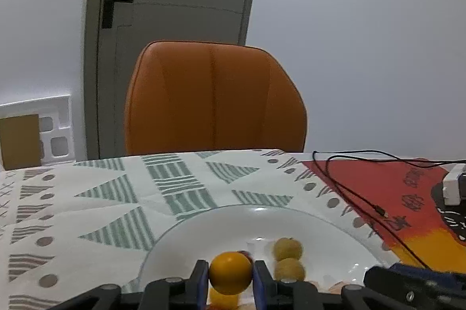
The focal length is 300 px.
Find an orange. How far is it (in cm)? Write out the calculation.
Location: (229, 270)
Endpoints: (230, 251), (230, 294)
Size in pixels = 294 - 251 = 43 px
Actual size ≈ 2.1 cm
Distance = focal length · actual size / size in pixels = 300 · 2.1 / 43 = 14.7 cm
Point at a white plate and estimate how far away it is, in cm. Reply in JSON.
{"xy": [333, 257], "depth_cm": 26.5}
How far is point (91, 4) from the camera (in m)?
1.11
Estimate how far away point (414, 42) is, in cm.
67.1
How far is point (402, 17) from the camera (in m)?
0.68
